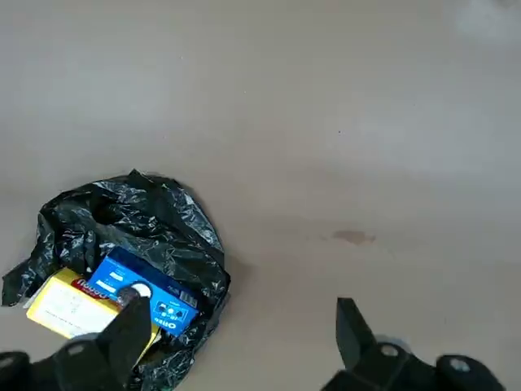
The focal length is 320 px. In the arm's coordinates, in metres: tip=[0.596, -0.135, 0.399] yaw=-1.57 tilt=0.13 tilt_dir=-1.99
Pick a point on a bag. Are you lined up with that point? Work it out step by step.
Bag: at (159, 224)
Going straight down, the gripper lands at: (233, 188)
Offset right in the picture ≈ -0.111 m
Offset up in the picture ≈ -0.040 m
Picture right, in the arm's axes = (cos(yaw), sin(yaw)) = (cos(-1.57), sin(-1.57)) = (0.001, -1.000)
Picture up, in the arm's axes = (-sin(yaw), cos(yaw)) = (1.000, 0.001)
Move = offset right × picture right + offset up × picture up = -0.111 × (0.001, -1.000) + (-0.040) × (1.000, 0.001) = (-0.040, 0.111) m
Goal = tip + move = (0.596, -0.135) + (-0.040, 0.111) = (0.556, -0.024) m
Length of the move = √((-0.040)² + 0.111²) = 0.118 m
Lined up (within 0.02 m)? 0.118 ≥ 0.02, so no
